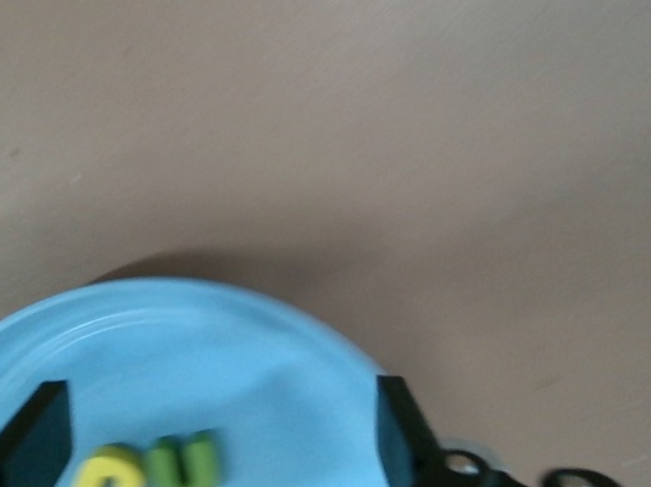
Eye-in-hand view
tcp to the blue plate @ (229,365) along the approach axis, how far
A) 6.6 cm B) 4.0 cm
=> B
